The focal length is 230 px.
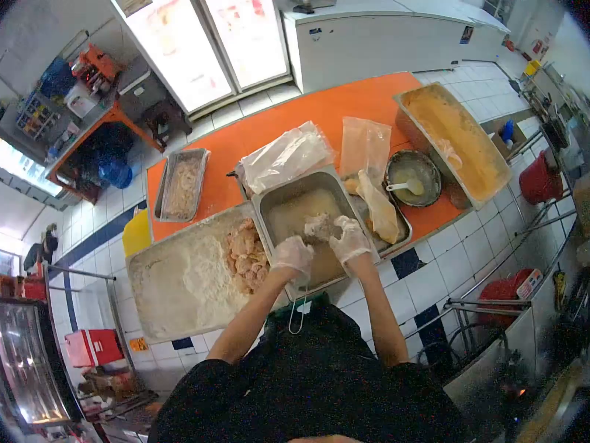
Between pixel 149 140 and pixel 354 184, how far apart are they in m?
2.033

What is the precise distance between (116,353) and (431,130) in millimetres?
2715

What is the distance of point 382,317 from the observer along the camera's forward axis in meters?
0.429

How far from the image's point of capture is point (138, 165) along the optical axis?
1.812 metres

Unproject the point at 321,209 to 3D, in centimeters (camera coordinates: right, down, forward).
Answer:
(8.3, -3.8, 71.4)

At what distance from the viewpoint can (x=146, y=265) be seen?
688mm

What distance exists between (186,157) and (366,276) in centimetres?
80.2

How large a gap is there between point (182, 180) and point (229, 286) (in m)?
0.452

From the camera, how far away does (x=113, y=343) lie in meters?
1.324

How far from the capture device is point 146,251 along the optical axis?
672 mm

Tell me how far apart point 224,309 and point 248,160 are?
0.485 m

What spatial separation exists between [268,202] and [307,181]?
149 mm

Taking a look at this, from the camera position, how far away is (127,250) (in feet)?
3.192

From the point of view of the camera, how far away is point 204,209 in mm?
804

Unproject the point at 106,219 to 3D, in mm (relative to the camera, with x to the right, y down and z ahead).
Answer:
(-1972, -23, 1773)

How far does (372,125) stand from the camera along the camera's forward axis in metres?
0.671

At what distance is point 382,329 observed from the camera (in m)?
0.421

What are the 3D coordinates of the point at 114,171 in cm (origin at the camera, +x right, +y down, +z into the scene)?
(-193.2, -54.0, 182.7)
